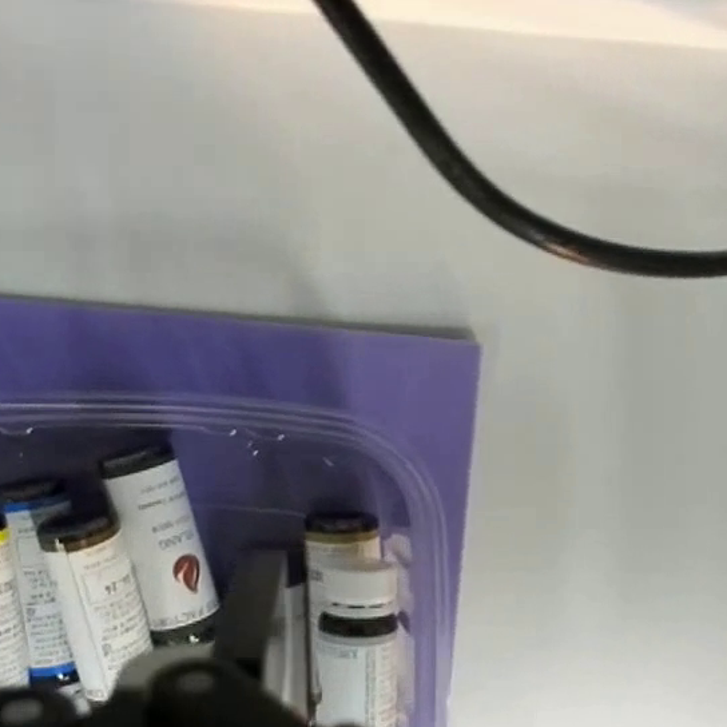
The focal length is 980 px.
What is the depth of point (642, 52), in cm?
30.4
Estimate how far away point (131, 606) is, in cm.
29.5
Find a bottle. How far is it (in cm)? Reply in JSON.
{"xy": [142, 473], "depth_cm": 29.7}
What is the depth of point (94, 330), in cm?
31.4
